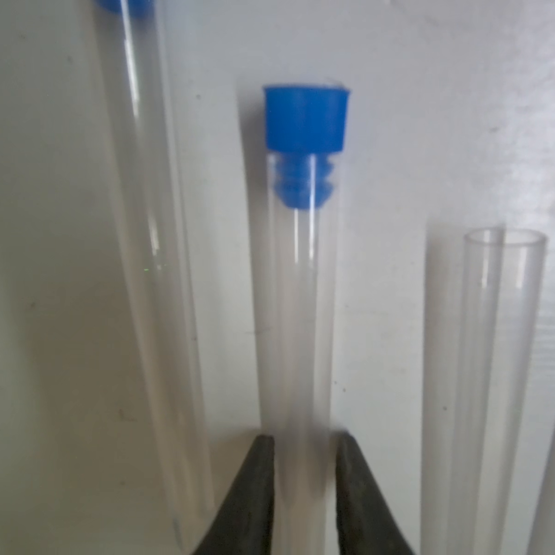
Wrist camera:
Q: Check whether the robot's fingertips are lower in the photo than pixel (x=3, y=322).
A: Yes.
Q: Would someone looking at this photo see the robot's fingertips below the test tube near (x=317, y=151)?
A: Yes.
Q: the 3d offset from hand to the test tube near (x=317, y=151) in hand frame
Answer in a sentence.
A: Reaching the test tube near (x=317, y=151) means the fingers travel 0.1 inches right, 3.2 inches up and 0.2 inches forward.
